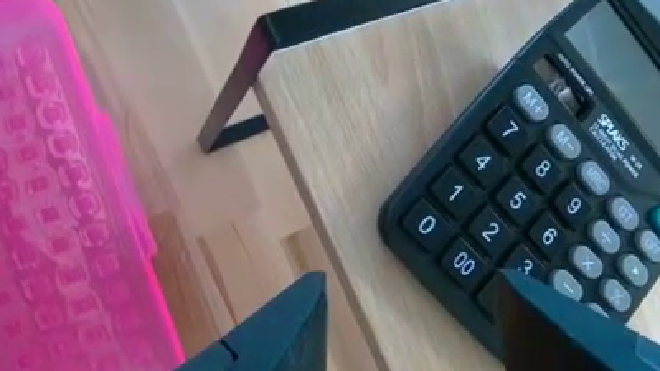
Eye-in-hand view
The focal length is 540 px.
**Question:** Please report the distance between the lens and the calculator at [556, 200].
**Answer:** It's about 213 millimeters away.

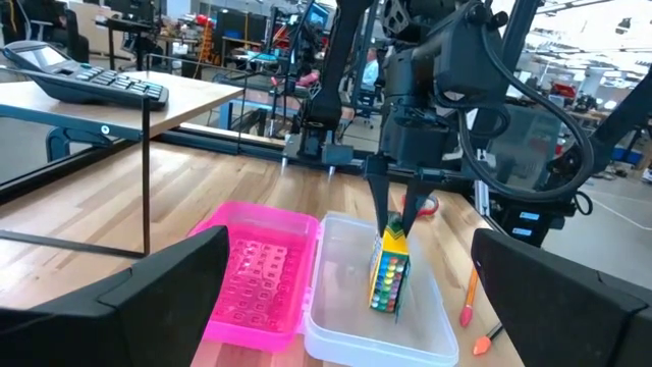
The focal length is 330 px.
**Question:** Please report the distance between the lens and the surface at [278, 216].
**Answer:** It's about 466 millimeters away.

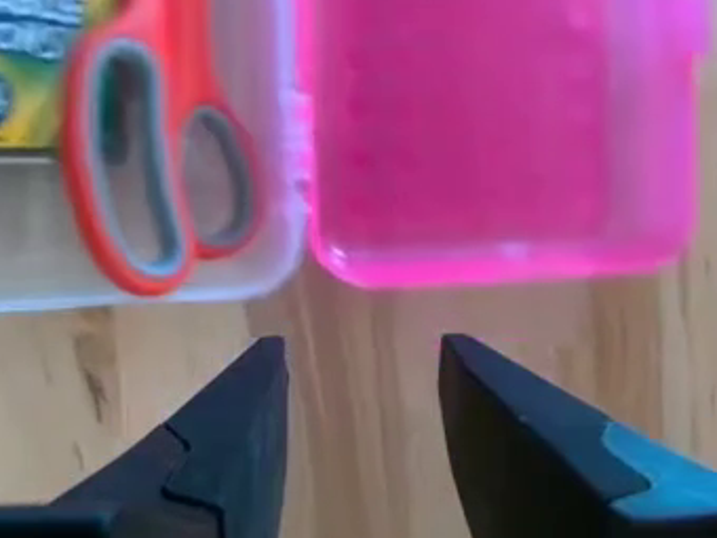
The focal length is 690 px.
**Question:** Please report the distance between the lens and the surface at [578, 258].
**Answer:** It's about 251 millimeters away.

